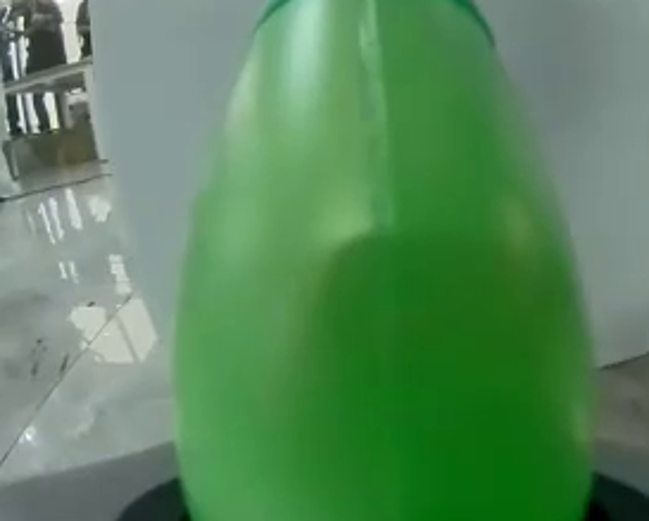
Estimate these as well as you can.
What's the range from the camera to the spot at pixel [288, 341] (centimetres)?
12.2 centimetres
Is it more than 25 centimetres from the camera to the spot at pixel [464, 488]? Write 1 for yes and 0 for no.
0
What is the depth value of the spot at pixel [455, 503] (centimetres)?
11.1 centimetres
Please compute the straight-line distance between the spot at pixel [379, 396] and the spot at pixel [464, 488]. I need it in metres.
0.047 metres
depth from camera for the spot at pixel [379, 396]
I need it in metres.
0.118 metres
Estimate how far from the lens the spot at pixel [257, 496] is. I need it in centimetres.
13.0 centimetres
